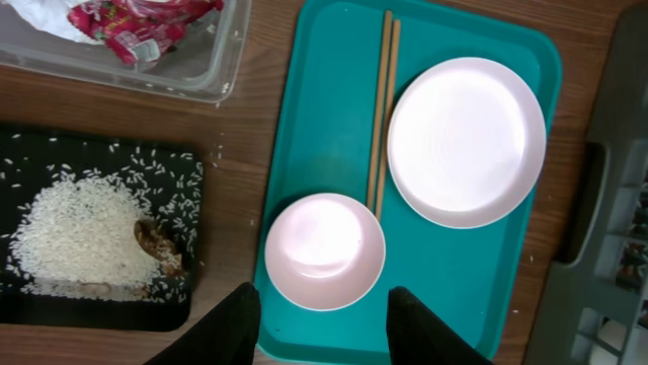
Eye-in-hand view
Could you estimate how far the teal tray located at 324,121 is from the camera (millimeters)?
357
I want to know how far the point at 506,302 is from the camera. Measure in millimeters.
395
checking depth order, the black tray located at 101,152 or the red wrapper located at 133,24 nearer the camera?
red wrapper
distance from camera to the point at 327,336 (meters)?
0.383
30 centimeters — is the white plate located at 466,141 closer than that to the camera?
No
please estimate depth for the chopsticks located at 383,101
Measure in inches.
14.3
